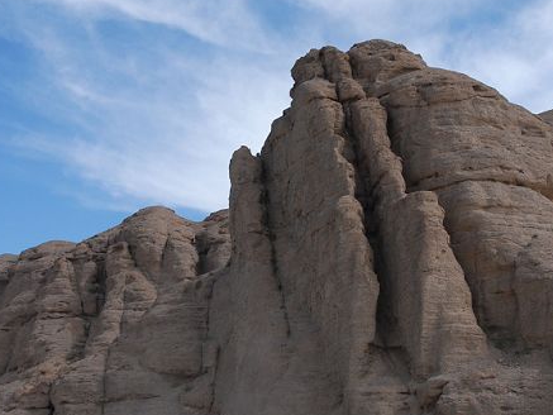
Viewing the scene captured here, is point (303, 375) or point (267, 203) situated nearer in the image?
point (303, 375)

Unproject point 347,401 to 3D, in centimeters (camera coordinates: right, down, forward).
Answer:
(179, 489, 2595)

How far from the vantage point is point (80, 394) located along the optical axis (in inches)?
1422

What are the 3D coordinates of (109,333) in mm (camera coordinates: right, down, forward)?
(-6215, 4678, 38331)

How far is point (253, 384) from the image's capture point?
98.6 ft

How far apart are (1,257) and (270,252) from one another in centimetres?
2087

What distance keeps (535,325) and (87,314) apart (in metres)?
21.7

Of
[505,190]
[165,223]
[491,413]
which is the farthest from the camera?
[165,223]

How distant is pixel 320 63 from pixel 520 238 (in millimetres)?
10868

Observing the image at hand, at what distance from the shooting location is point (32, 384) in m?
37.9

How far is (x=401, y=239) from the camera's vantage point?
27.1m

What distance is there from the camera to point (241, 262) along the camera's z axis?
109 ft

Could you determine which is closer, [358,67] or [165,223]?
[358,67]

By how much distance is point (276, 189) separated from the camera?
33599mm

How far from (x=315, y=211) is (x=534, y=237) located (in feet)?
22.1

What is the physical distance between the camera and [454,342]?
2496 cm

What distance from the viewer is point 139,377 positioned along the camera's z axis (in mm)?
35641

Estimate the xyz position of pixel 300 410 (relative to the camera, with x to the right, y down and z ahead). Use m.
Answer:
(0.66, 5.50, 27.96)

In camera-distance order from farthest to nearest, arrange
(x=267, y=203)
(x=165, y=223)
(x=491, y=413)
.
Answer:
(x=165, y=223) > (x=267, y=203) > (x=491, y=413)

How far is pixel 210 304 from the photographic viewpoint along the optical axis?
120 ft

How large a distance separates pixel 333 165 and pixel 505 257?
6.12 metres

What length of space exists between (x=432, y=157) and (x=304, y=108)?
516 centimetres

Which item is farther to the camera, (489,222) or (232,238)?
(232,238)
